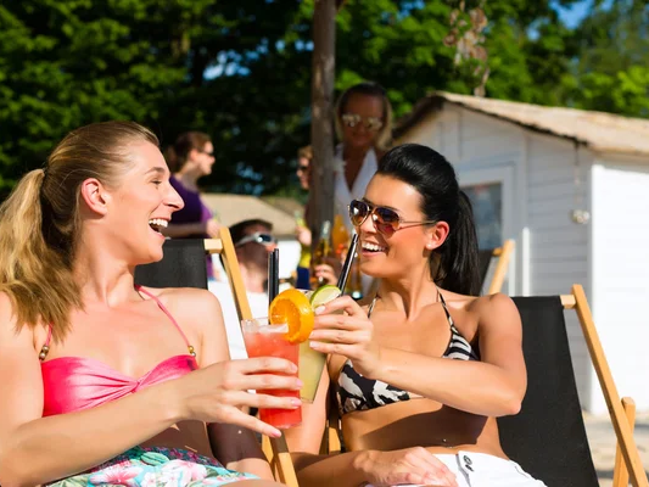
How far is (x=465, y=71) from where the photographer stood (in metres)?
8.43

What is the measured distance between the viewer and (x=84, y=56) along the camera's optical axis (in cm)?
2120

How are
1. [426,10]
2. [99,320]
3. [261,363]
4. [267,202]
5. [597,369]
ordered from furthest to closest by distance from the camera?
[267,202] → [426,10] → [597,369] → [99,320] → [261,363]

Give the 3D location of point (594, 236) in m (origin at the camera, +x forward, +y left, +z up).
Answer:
(10.00, -3.10, 0.08)

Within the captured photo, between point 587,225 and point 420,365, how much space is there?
27.3ft

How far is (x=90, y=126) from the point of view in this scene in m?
2.53

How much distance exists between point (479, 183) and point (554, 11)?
11.9 m

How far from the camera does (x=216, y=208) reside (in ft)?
95.8

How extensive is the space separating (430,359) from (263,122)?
21591mm

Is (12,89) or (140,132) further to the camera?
(12,89)

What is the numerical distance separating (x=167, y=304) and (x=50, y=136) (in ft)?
62.2

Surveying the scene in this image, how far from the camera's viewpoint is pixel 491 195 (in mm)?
11721

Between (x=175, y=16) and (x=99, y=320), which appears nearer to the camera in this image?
(x=99, y=320)

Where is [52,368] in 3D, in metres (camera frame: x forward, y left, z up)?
(2.24, 0.70, -0.32)

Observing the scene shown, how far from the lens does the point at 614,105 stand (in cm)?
2348

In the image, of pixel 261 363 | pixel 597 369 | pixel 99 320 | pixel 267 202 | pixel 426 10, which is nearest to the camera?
pixel 261 363

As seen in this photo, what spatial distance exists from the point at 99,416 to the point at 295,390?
0.46 m

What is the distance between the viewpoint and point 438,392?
91.6 inches

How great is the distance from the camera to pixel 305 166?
255 inches

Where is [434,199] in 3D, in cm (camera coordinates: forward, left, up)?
(274, -35, 14)

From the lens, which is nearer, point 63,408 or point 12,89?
point 63,408

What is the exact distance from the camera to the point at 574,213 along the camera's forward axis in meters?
10.2

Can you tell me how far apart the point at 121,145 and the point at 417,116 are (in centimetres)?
1100
